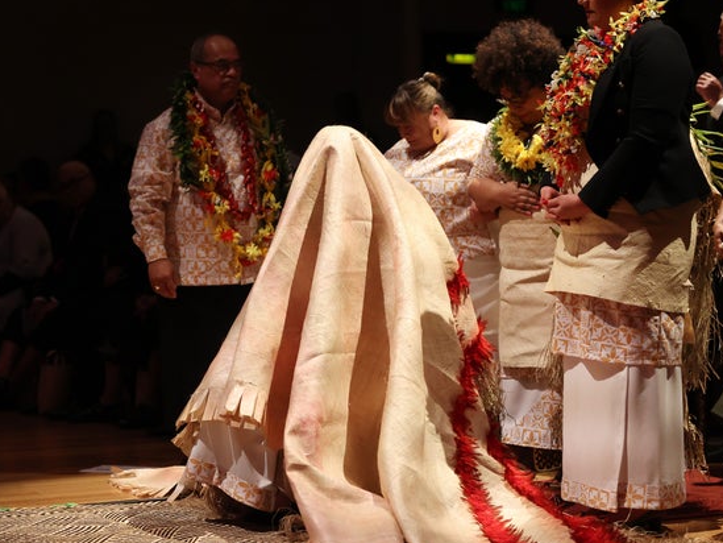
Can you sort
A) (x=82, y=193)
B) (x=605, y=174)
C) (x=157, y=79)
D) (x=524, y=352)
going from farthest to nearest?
(x=157, y=79) → (x=82, y=193) → (x=524, y=352) → (x=605, y=174)

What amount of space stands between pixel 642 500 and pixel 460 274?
34.7 inches

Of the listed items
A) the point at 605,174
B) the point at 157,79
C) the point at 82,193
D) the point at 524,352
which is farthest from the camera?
the point at 157,79

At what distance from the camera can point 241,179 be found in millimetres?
5726

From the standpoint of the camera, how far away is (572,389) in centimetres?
430

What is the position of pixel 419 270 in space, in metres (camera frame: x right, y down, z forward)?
(0.17, 0.00, 4.33)

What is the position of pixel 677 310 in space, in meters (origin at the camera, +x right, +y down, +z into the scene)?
(0.91, 0.11, 4.20)

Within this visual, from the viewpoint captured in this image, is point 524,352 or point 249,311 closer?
point 249,311

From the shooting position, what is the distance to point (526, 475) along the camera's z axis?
429cm

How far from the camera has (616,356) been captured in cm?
416

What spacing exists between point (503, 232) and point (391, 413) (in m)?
1.32

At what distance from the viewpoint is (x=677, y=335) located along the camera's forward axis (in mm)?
4215

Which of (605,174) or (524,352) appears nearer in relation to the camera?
(605,174)

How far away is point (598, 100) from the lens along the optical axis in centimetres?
419

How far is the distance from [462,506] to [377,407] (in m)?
0.42

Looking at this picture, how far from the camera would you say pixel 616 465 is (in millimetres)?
4158

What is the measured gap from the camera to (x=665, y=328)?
4.17m

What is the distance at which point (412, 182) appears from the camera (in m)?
5.54

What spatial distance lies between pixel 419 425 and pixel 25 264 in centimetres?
470

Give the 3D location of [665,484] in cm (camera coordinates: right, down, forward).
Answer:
(87, 61, 417)

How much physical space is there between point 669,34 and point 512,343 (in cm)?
141

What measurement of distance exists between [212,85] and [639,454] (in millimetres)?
2423

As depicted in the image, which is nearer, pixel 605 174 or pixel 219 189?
pixel 605 174
